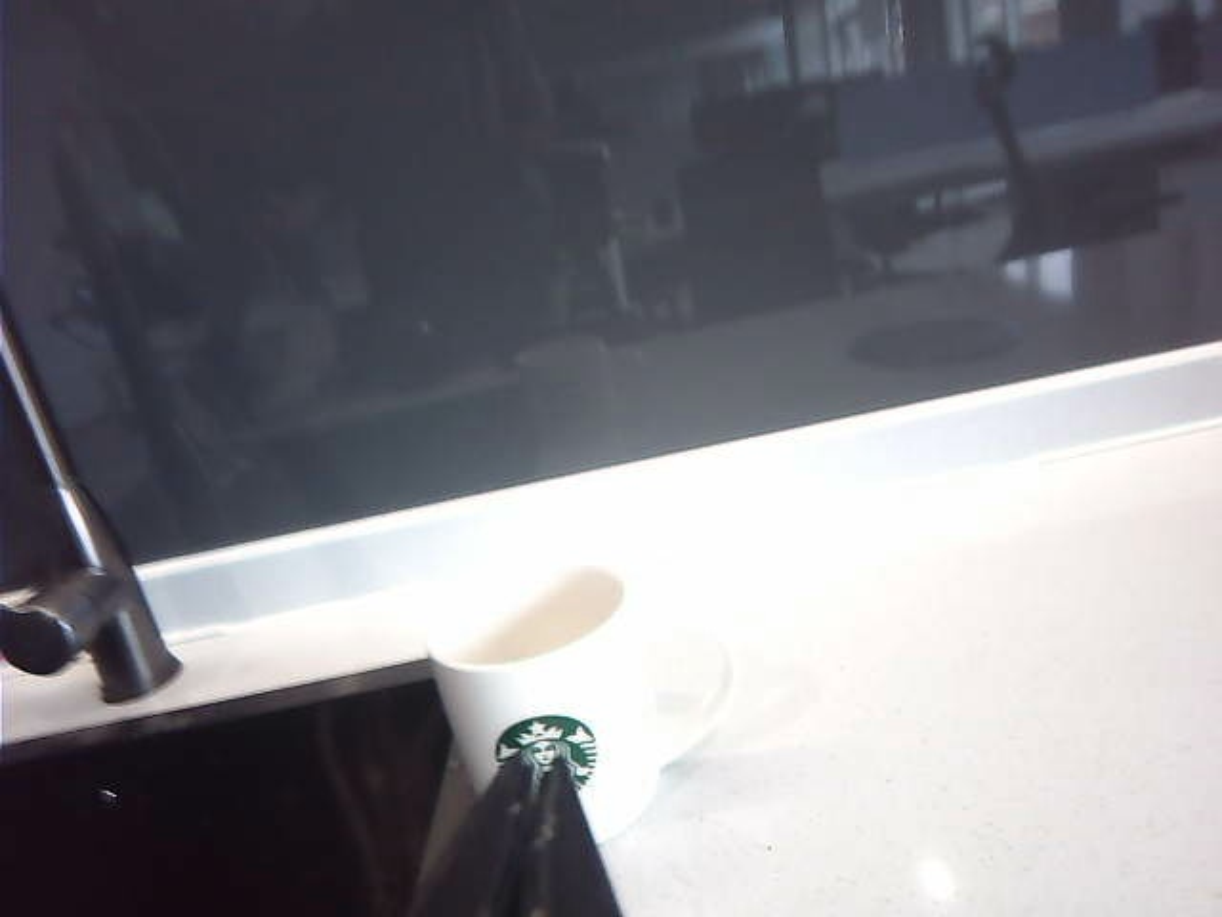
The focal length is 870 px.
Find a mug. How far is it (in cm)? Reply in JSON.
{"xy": [545, 686], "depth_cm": 31.7}
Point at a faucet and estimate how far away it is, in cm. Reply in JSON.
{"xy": [90, 612], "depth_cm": 51.1}
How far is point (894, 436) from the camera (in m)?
0.59
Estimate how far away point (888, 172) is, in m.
0.56
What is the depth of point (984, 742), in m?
0.35
